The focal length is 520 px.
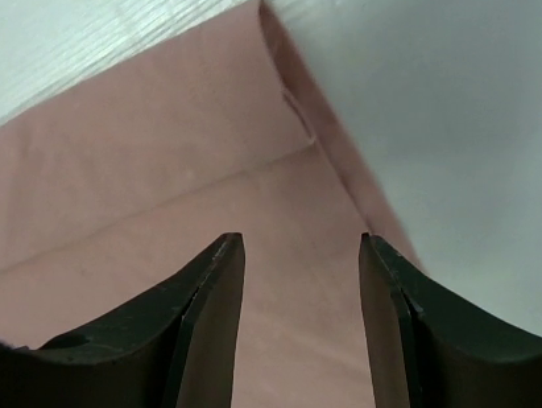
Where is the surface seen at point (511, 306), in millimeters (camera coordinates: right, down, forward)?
(90, 39, 192)

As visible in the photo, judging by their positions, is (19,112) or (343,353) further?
(343,353)

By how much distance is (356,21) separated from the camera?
15.6 centimetres

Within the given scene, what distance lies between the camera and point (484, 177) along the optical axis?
172 mm

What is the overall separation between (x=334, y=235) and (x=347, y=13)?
0.250ft

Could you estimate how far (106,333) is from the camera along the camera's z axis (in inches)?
3.15

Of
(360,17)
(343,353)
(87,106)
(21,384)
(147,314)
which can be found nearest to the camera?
(21,384)

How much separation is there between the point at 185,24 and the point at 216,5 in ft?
0.039

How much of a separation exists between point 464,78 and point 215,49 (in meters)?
0.080

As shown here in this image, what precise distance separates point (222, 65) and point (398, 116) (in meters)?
0.060

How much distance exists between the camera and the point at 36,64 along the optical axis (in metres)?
0.172

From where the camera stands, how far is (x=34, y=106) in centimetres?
17.8

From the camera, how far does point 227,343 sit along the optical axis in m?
0.120

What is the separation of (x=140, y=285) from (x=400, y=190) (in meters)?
0.104

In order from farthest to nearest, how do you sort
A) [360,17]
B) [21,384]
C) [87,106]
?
1. [87,106]
2. [360,17]
3. [21,384]

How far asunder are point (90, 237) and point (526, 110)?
15.9 cm

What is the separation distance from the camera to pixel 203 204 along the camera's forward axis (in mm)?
187

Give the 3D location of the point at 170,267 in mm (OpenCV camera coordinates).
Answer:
(-37, 23, 199)

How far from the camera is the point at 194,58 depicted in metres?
0.166

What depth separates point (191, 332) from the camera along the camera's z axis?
0.084 meters

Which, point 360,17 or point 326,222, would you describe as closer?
point 360,17

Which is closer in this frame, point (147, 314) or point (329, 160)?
point (147, 314)

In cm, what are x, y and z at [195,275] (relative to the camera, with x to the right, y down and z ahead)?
(-1.6, 1.5, 11.0)
